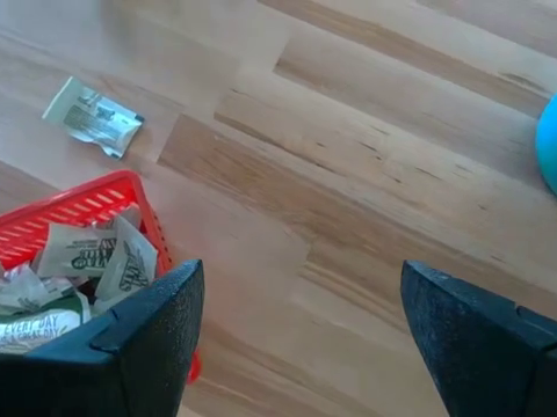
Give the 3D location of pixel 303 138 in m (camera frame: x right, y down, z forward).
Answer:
(0.017, -0.047, 0.255)

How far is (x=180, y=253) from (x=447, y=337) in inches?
7.66

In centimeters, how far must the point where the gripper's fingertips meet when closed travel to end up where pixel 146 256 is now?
11.6

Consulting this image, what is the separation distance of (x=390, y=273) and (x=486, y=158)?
0.327 ft

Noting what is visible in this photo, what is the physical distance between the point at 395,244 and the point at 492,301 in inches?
6.70

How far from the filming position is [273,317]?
24.2cm

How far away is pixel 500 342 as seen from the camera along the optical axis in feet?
0.22

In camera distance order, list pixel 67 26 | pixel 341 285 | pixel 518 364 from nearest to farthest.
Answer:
pixel 518 364, pixel 341 285, pixel 67 26

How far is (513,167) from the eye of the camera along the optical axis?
0.25m

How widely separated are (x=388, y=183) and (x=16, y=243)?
0.23m

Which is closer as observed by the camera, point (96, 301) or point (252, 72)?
point (96, 301)

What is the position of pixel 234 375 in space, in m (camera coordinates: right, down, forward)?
(-0.028, 0.107, 0.239)

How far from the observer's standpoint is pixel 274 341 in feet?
0.79

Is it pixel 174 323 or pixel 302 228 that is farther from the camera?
pixel 302 228

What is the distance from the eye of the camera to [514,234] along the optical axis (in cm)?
24.4

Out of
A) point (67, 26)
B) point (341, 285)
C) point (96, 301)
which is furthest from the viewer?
point (67, 26)

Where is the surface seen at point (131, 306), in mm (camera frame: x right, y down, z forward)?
(-29, 20, 75)

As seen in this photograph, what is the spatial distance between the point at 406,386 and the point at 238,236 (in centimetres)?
14.1

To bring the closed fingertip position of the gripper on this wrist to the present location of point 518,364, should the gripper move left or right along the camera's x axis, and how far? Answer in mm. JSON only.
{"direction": "right", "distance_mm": 32}

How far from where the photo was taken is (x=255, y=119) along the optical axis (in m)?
0.26

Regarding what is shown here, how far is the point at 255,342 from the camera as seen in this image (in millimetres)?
241

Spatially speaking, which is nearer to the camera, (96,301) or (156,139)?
(96,301)

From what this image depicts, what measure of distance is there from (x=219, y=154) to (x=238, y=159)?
0.043 ft

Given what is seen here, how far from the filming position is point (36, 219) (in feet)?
0.68

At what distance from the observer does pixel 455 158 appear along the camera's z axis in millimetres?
250

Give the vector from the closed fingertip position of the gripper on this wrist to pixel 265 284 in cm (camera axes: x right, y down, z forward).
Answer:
(-1.7, 3.0, 13.6)

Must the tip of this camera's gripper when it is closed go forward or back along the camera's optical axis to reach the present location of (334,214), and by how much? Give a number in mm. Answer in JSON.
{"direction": "forward", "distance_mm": 139}
